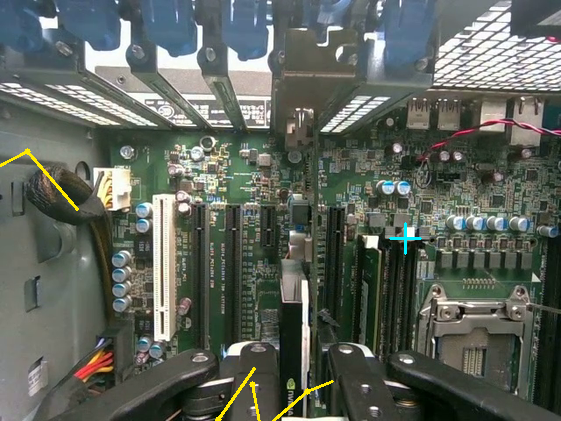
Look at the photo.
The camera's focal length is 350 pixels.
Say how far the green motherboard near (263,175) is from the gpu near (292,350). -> ~4.4in.
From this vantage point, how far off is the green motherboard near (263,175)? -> ~8.3in.
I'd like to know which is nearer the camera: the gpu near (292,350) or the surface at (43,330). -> The gpu near (292,350).
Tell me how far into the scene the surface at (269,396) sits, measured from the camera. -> ~3.2in.
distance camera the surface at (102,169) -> ~7.3in.
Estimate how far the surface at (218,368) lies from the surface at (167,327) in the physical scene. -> ~4.6in.
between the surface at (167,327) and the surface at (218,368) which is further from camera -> The surface at (167,327).
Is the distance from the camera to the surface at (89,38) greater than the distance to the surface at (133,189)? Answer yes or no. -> No.
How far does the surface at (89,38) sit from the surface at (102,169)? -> ~4.3in.
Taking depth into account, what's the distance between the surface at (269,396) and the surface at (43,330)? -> ~5.3in.
